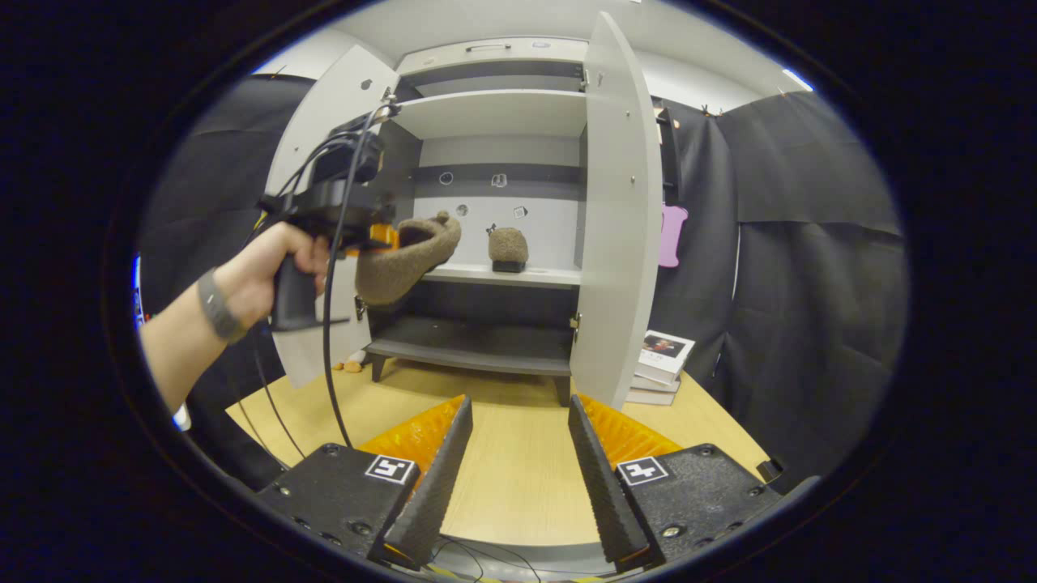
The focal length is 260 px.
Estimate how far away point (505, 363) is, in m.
0.506
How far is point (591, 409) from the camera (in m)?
0.127
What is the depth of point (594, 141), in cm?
34.7
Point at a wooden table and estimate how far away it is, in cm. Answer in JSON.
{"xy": [502, 474], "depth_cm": 32.8}
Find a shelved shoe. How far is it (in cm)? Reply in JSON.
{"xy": [508, 247], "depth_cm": 44.8}
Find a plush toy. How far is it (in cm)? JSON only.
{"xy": [350, 366], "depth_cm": 58.5}
